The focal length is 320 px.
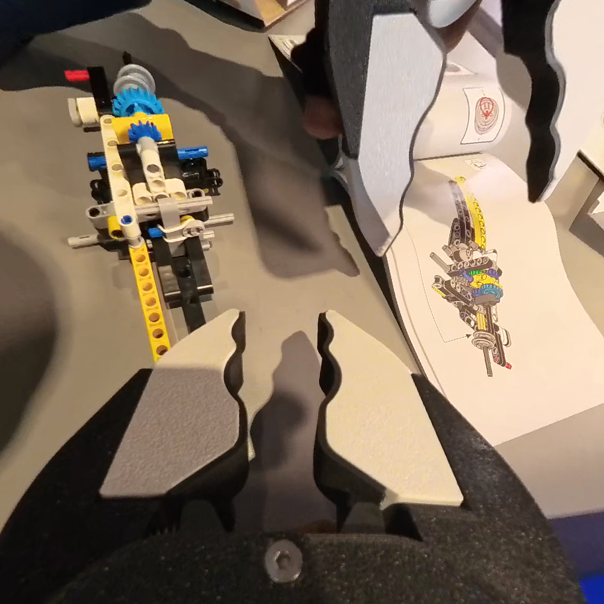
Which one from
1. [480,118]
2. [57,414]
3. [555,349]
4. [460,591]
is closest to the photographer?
[460,591]

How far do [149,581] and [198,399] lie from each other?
41 millimetres

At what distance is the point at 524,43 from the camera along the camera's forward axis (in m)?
0.136

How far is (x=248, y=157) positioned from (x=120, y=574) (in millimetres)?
232

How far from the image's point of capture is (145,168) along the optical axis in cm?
13.8

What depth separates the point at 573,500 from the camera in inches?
6.33

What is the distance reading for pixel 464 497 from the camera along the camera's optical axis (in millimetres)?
62

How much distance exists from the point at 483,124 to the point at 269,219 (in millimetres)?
161

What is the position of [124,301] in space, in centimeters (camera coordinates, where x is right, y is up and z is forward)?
(-9.3, -0.1, 16.4)

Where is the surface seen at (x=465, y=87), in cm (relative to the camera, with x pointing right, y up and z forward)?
(10.7, 14.0, 24.0)

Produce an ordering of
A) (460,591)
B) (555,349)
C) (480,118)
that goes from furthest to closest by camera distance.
(480,118) → (555,349) → (460,591)

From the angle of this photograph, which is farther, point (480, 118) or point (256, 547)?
point (480, 118)

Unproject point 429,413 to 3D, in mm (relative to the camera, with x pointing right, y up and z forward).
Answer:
(32, -29, 81)

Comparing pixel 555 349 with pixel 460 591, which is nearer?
pixel 460 591

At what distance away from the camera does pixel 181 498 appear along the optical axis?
0.058 m

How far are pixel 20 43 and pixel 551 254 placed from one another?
39.1cm

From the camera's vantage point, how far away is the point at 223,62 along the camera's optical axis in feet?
0.894

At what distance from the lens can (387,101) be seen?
125mm

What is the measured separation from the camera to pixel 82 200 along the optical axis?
0.188 metres

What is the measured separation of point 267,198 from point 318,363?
113 millimetres

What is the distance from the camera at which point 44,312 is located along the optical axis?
0.501 feet

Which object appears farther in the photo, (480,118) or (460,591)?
(480,118)

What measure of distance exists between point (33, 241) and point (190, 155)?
0.317 ft
